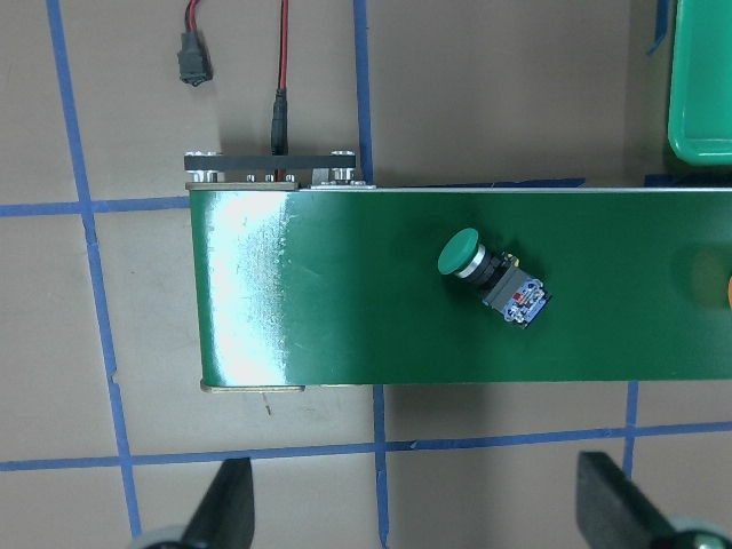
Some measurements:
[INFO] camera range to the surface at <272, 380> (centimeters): 40.7
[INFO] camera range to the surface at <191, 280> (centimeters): 46.7
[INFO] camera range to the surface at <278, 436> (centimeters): 50.2
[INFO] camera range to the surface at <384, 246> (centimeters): 39.0
